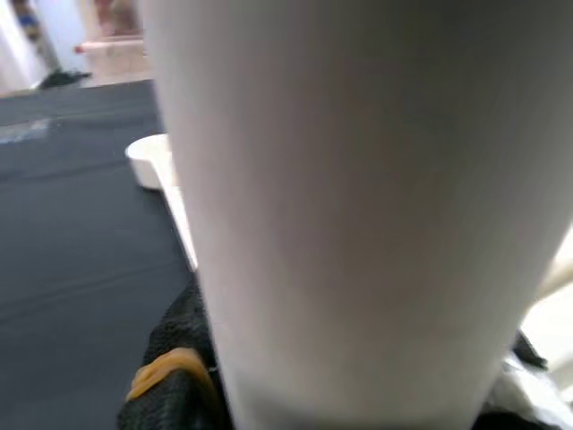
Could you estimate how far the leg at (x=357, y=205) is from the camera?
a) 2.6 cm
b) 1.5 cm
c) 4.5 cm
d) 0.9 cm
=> c)
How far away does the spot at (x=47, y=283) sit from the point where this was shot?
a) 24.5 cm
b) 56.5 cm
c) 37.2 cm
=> a)
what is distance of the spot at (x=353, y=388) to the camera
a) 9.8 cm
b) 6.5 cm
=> b)
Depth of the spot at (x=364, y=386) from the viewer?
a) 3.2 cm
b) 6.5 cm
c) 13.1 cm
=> b)
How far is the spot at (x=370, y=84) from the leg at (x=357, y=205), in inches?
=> 0.6 in
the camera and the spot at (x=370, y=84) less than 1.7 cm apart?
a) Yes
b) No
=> b)
